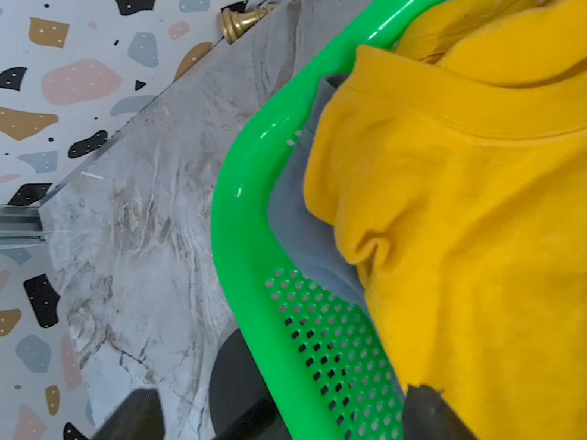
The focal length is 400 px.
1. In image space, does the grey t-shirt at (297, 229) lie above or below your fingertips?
above
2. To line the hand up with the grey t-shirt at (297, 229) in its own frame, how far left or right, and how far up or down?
right by 0.5 centimetres / down by 2.5 centimetres
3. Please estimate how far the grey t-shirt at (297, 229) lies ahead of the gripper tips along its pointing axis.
approx. 10.6 centimetres
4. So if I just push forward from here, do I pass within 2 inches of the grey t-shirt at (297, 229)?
yep
